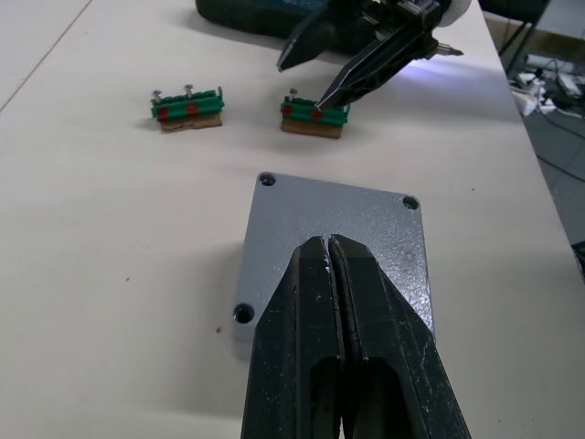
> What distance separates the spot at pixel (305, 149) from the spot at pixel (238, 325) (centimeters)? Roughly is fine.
~16 centimeters
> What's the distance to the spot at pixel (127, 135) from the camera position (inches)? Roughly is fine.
10 inches.
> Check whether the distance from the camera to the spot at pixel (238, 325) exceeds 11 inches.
no
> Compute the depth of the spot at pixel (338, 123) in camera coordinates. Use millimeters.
Approximately 257 millimeters.
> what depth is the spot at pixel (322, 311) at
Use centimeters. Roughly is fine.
Around 6 centimeters.
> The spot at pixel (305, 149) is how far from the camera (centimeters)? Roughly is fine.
I'd say 26 centimeters.
